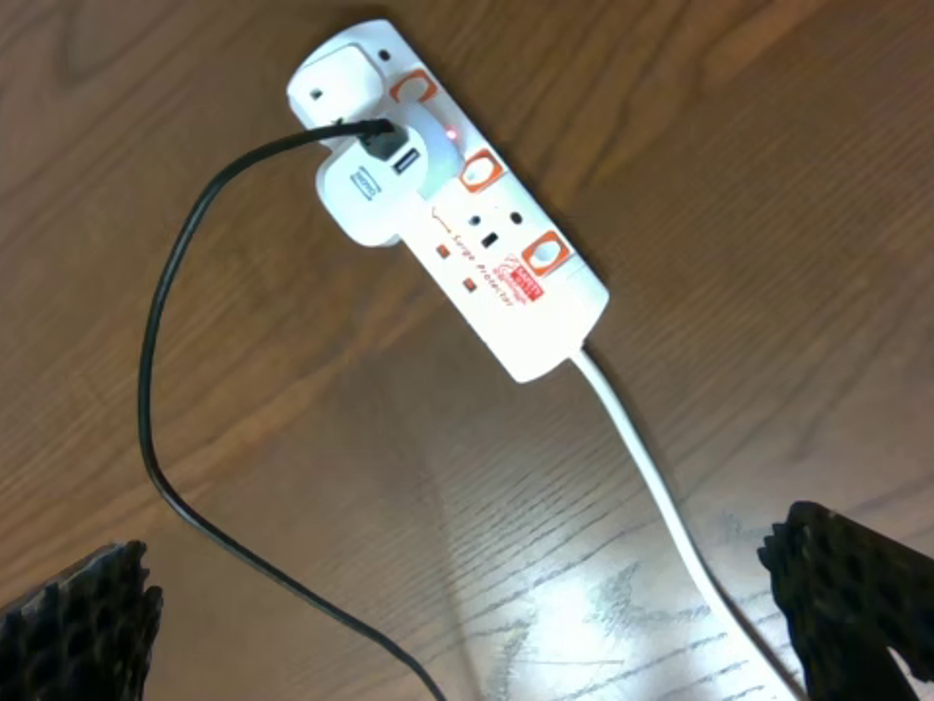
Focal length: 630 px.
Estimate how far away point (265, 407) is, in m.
0.386
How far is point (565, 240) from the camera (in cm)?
32.5
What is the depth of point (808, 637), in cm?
8.4
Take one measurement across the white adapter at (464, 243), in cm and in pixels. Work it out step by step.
True size ≈ 20.7 cm
Opposite edges: (308, 56), (563, 361)
Size in the image = √((563 − 308)² + (361 − 56)²) = 398 px
